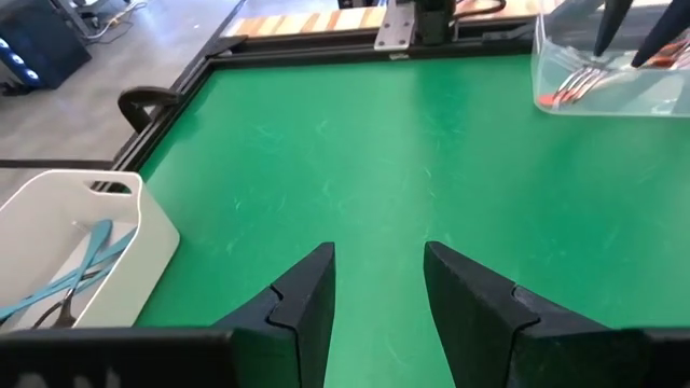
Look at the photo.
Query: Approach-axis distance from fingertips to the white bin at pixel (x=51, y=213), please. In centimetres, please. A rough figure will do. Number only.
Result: 23
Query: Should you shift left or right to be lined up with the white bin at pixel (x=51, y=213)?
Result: left
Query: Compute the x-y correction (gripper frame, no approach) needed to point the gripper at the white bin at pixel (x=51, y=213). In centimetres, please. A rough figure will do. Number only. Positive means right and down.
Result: -32, 8
